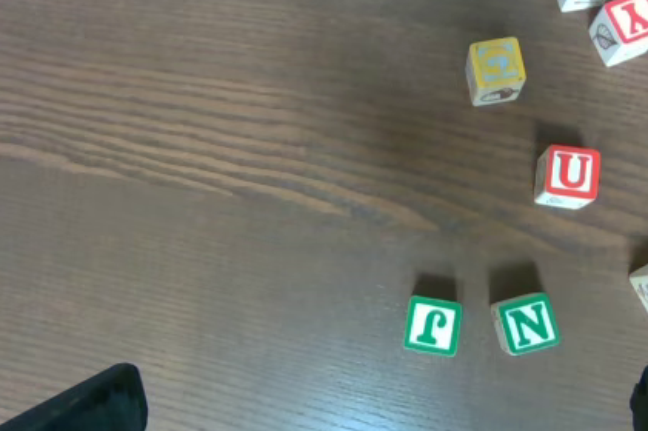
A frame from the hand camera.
Query: In a selfie-style mirrored version of this photo, is the green-edged cube at <436, 314> on the right side?
Result: no
Query: From the viewpoint of someone looking back toward the camera, is the yellow-faced cube at <494, 63> on their left or right?
Result: left
